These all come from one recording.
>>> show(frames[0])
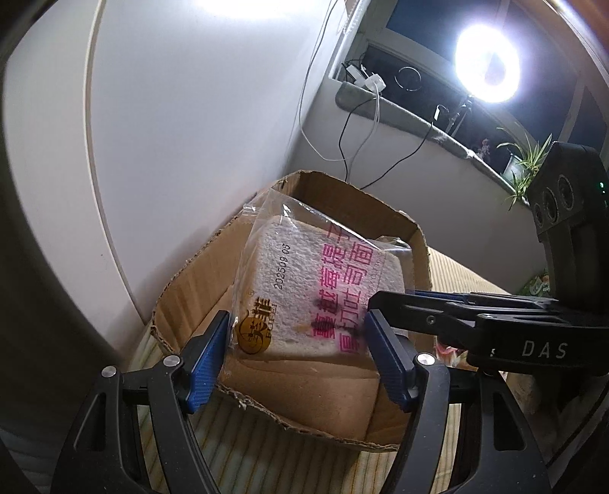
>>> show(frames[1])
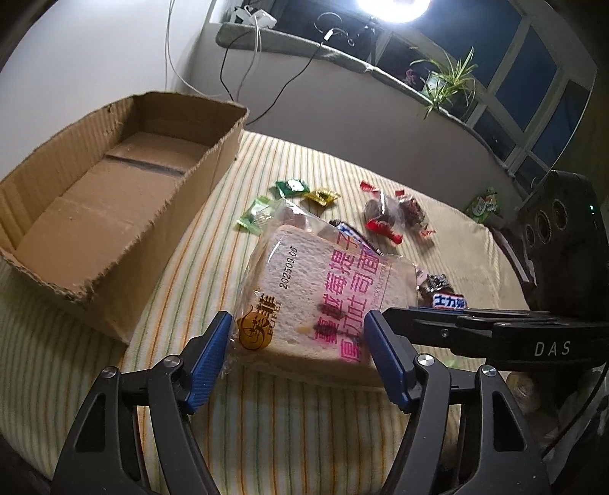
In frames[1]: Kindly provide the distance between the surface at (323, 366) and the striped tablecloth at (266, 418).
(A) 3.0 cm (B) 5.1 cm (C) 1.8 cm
B
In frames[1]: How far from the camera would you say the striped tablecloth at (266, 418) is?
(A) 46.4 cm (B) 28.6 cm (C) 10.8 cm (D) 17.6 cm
C
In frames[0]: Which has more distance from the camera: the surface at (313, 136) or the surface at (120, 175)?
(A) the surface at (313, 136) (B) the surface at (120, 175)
A
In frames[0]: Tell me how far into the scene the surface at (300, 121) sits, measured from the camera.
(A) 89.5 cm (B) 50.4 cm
B
